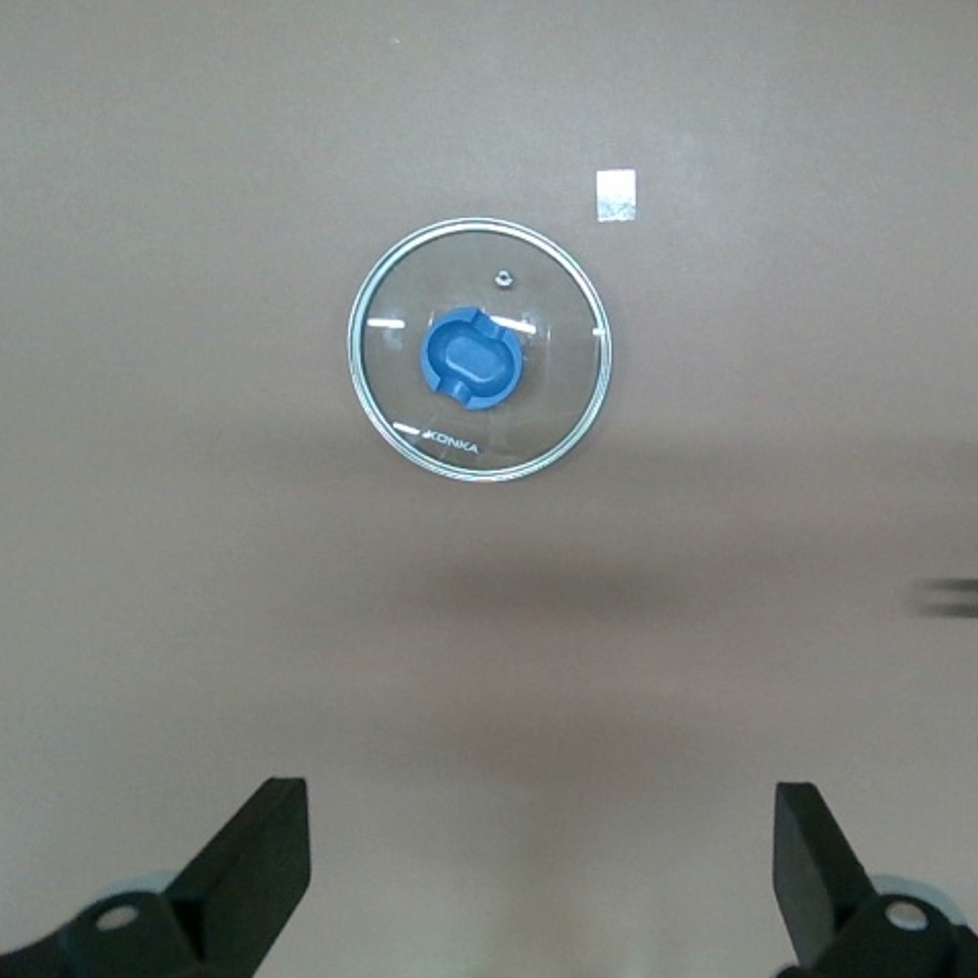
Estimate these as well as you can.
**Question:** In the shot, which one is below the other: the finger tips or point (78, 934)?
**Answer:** Point (78, 934) appears below the finger tips in the shot.

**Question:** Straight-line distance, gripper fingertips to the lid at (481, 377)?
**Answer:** My estimate: 345 millimeters.

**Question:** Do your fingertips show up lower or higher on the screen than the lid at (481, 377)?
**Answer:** The fingertips are lower in the picture.

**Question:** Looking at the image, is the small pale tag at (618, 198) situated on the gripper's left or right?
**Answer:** The small pale tag at (618, 198)? right.

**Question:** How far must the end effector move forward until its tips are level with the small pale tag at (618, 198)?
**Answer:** About 363 millimeters, forward only.

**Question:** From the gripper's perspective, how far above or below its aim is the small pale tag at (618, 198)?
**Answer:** Around 224 millimeters up, I think.

